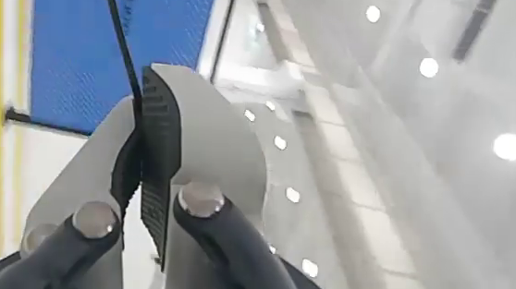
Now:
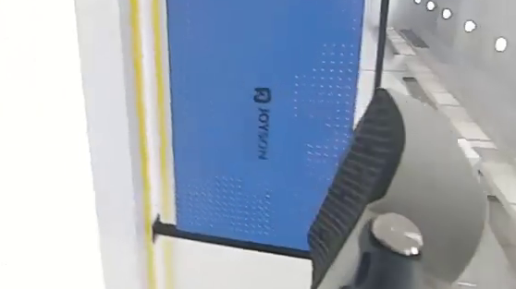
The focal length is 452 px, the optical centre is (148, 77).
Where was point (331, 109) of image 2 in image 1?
[190, 20]
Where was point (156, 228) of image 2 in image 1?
[8, 116]
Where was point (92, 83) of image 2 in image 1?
out of view
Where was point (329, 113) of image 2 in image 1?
[186, 15]
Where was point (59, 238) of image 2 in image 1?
out of view
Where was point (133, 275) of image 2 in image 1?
out of view
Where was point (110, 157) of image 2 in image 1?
out of view
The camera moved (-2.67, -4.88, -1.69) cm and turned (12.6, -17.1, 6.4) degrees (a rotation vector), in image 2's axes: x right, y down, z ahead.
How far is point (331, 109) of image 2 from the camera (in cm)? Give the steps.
Match in image 1: (190, 20)
Lens distortion: small
With the camera's turn undone = (190, 20) rotated by (-12.6, 17.1, -6.4) degrees = (332, 107)
Parallax in y = 107 - 109 = -2 px, too small to triangulate
Estimated depth ~ 201.3 cm
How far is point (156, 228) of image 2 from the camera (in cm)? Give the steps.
Match in image 1: (8, 116)
Lens distortion: small
With the camera's turn undone = (8, 116) rotated by (-12.6, 17.1, -6.4) degrees = (155, 224)
Parallax in y = 224 - 228 = -4 px, too small to triangulate
Estimated depth ~ 266.5 cm
